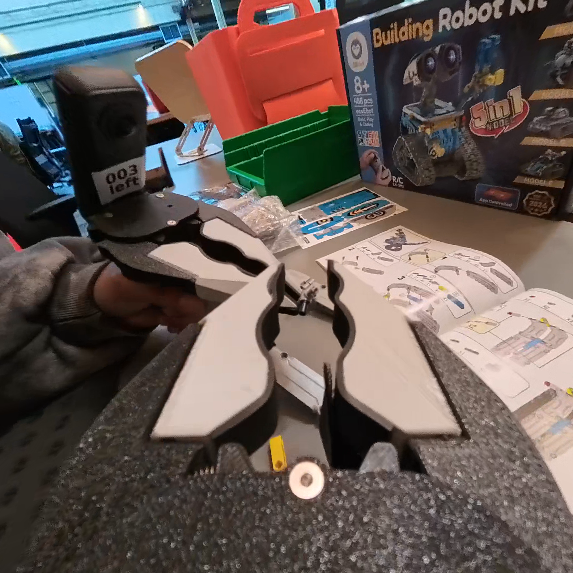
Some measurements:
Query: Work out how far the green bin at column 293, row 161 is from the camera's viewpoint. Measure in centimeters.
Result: About 50.0 cm.
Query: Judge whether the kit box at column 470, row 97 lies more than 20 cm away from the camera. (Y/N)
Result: Y
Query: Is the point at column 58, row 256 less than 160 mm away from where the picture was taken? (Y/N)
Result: N
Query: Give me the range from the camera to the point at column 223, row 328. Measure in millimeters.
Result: Approximately 94 mm.
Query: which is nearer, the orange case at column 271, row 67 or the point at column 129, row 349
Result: The point at column 129, row 349 sits closer.
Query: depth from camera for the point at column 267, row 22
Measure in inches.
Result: The depth is 201.4 in.
